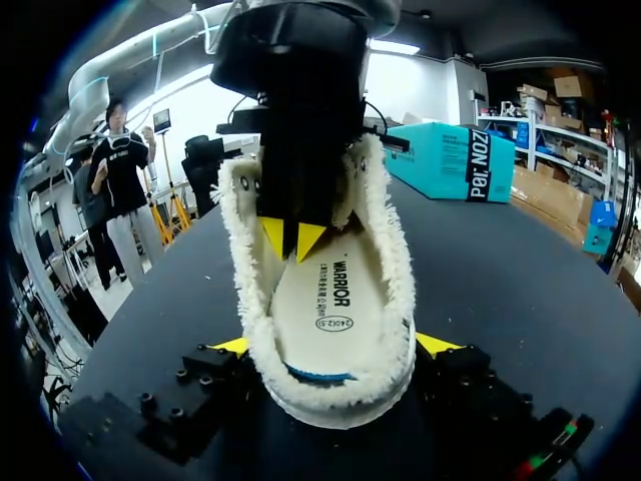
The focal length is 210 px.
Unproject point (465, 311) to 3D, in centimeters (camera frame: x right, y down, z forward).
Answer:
(9.4, 4.0, 12.6)

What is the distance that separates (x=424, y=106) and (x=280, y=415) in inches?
145.48

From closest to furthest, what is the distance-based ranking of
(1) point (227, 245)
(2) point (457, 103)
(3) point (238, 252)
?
(3) point (238, 252)
(1) point (227, 245)
(2) point (457, 103)

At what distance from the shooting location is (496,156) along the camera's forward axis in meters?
0.29

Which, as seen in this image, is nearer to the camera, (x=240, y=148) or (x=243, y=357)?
(x=243, y=357)

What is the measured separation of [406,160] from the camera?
440mm

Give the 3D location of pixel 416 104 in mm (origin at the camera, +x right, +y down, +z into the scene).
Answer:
(1278, -2341, 2467)

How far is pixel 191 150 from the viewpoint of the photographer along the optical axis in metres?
1.43

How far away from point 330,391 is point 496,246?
9.84 inches

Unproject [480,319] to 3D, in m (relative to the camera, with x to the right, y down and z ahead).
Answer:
(0.103, 0.045, 0.117)

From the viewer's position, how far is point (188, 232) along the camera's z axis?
30.4 centimetres

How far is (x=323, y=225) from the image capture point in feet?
0.48

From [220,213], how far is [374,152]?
0.36 meters

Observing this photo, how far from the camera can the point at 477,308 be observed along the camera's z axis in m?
0.13

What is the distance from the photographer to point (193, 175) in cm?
154.8

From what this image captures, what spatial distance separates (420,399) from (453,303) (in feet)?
0.27

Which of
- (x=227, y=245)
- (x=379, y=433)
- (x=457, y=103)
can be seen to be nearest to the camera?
(x=379, y=433)

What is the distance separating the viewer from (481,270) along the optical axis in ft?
0.54

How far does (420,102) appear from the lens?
2442 mm

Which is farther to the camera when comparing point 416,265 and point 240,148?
point 240,148

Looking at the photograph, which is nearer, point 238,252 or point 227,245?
point 238,252

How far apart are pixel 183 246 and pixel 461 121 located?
3.69 m

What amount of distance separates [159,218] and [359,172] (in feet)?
10.12
